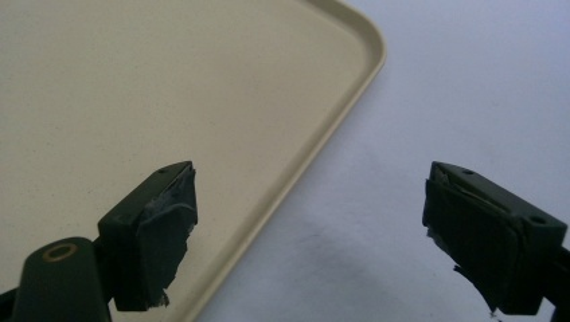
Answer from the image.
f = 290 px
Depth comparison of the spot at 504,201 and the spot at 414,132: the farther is the spot at 414,132.
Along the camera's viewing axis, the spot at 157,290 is 70 millimeters out.
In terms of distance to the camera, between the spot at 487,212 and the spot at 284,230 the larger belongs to the spot at 284,230.
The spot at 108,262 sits 64 millimeters from the camera.
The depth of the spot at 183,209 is 83 millimeters.
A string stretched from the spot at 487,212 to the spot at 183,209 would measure 79 millimeters.
